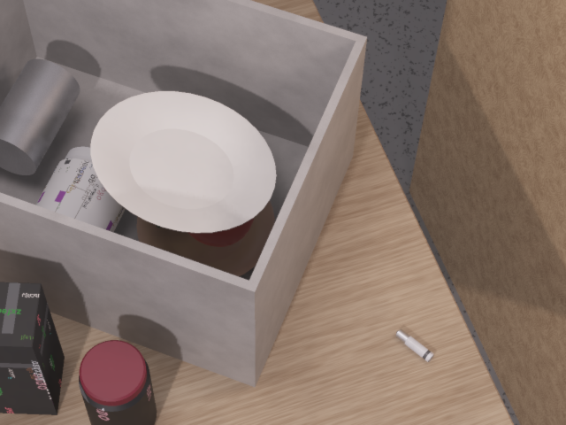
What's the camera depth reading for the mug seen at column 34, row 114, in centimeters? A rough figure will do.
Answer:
The depth is 137 cm.
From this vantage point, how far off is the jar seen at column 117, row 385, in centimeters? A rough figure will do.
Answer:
The depth is 120 cm.
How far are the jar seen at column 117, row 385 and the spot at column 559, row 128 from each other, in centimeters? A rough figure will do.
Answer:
Somewhere around 70 cm.
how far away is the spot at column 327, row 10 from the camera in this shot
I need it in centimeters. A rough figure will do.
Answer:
Looks like 253 cm.
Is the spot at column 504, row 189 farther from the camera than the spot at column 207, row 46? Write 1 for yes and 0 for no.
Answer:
1
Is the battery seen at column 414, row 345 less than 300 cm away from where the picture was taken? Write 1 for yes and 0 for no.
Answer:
1
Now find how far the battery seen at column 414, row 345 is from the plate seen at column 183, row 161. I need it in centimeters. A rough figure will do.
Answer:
30 cm
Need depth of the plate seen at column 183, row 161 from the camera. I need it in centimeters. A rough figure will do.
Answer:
131 cm from the camera.
